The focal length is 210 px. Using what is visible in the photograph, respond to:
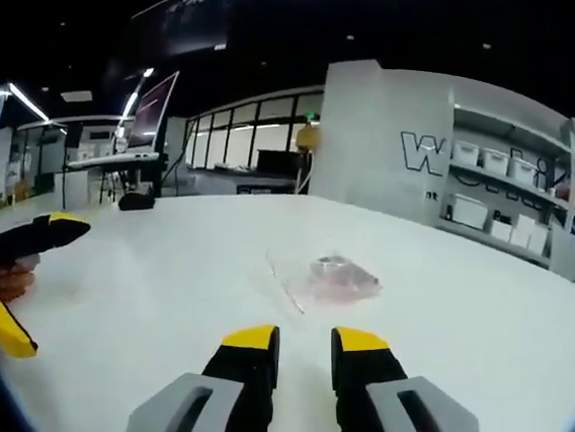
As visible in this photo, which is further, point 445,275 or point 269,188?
point 269,188

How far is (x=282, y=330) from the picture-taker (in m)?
0.15

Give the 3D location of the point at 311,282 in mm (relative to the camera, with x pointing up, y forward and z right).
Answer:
(-75, 234, 27)

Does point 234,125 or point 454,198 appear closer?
point 454,198

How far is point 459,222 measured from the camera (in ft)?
5.19

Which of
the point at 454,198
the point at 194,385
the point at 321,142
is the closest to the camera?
the point at 194,385

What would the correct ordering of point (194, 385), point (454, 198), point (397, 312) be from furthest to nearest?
point (454, 198)
point (397, 312)
point (194, 385)

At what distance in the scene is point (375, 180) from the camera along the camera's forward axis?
2.44 meters

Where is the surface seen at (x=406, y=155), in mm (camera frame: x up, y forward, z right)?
(739, 2195, 1398)

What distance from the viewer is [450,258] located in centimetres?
37.7

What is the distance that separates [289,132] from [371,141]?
177.9cm

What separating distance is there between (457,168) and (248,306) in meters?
2.60

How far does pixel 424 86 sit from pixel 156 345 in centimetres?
306.1

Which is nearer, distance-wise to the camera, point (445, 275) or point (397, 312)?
point (397, 312)

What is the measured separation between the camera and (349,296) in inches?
8.08

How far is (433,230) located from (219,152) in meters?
5.01

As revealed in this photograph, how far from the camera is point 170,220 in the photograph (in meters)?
0.39

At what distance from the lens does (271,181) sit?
8.295 feet

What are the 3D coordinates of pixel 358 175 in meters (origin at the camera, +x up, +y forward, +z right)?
(0.509, 2.545, 0.886)

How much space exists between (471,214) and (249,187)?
233.8 centimetres

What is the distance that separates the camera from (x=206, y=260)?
0.836ft

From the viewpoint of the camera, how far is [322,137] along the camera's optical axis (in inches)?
107.70

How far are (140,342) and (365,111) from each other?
9.496 feet
